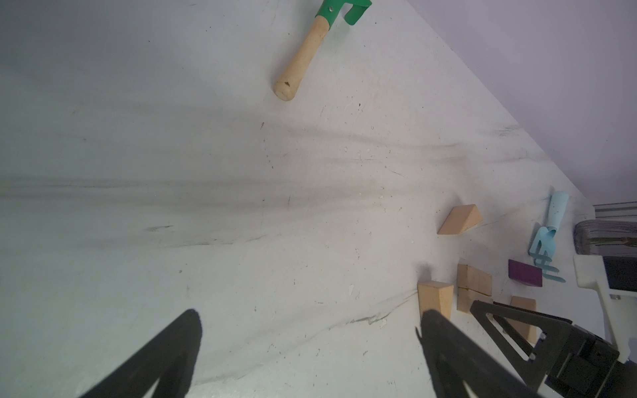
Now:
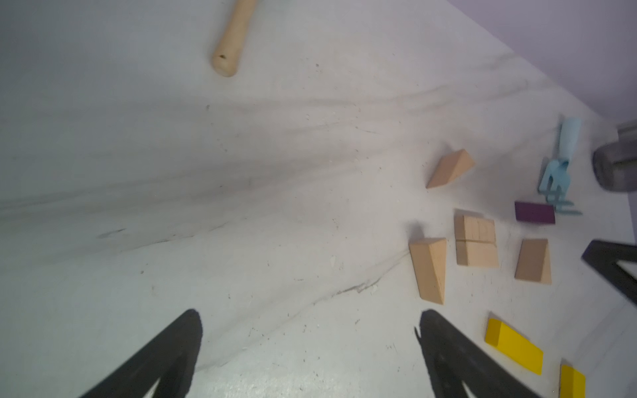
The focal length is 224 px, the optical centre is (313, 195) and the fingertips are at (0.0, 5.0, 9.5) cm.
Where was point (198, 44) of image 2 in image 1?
[261, 66]
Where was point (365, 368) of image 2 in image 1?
out of view
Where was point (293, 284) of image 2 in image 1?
[314, 306]
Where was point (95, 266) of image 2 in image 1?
[137, 258]
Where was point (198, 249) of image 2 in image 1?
[234, 257]
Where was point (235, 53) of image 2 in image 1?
[297, 82]
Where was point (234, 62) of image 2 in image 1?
[294, 90]
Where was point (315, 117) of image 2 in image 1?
[352, 151]
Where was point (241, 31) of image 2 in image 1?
[305, 63]
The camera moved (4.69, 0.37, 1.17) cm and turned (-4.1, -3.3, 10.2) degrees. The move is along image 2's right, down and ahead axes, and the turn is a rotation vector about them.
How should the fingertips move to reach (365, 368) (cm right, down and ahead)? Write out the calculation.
Same point in image 1: out of view, so can't triangulate
Estimated depth ≈ 21.8 cm
Right of the camera ≈ 5.1 cm
Down from the camera ≈ 15.8 cm
From the fingertips = (right, down, depth) - fingertips = (5.1, 15.8, 21.8) - (0.0, 5.0, 9.5) = (5.1, 10.8, 12.3) cm
Would closing now pinch that exact spot? no
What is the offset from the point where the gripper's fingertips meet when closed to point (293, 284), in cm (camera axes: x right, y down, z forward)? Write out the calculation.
Same point in image 1: (314, 306)
Lens distortion: small
With the camera's turn undone = (314, 306) rotated by (4.1, 3.3, -10.2) degrees = (344, 284)
Shift in x = 344 - 293 = 51 px
Pixels from centre = 344 - 313 = 31 px
Depth = (focal length · move right - pixels from centre · move ahead) / shift = (224 · 4.69 - 31 · 1.17) / 51 = (1050.56 - 36.27) / 51 = 1014.29 / 51 = 19.9 cm
Right of the camera ≈ -1.7 cm
Down from the camera ≈ 7.3 cm
From the fingertips = (right, down, depth) - fingertips = (-1.7, 7.3, 19.9) - (0.0, 5.0, 9.5) = (-1.7, 2.3, 10.4) cm
Would closing now pinch that exact spot? no
